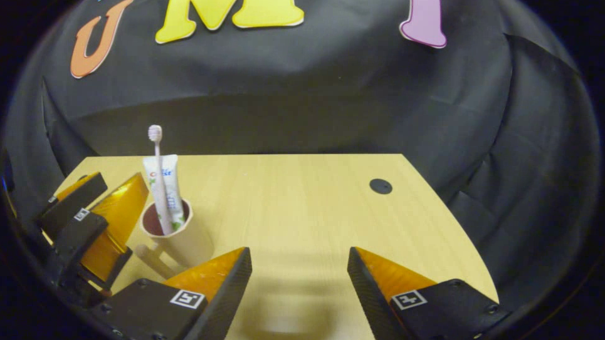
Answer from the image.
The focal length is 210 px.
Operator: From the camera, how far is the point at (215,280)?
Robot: About 92 millimeters
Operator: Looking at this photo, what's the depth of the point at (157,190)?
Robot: About 212 millimeters
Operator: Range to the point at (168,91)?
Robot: About 381 millimeters
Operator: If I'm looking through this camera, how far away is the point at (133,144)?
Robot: About 458 millimeters
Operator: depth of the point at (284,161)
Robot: About 505 millimeters
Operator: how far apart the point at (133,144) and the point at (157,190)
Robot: About 432 millimeters
